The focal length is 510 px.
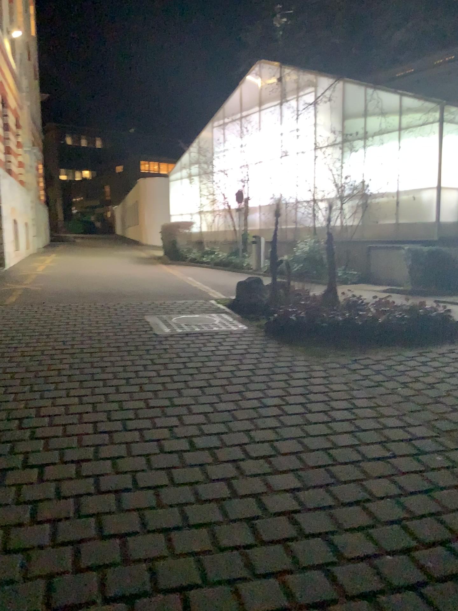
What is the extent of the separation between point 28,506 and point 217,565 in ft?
3.35

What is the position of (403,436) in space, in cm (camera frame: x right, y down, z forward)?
(116, 91, 335)

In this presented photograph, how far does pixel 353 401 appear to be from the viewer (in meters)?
4.02

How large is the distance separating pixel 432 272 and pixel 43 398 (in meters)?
3.55

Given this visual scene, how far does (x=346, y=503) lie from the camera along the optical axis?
2564mm

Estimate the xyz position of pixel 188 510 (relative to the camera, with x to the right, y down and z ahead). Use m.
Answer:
(-0.19, 1.04, 2.47)

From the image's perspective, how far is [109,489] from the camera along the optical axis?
8.68ft

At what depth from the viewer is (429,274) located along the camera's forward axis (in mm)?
4688

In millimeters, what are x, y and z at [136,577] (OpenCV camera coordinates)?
(-363, 1100, 1995)

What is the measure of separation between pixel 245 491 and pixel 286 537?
417 mm

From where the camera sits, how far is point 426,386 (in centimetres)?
432

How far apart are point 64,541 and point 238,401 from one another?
1.98 metres

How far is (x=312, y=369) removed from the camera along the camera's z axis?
4.86 metres

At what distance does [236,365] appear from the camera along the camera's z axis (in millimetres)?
4969

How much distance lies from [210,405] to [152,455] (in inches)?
36.1

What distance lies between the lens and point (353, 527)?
2365 millimetres

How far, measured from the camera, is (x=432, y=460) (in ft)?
9.91
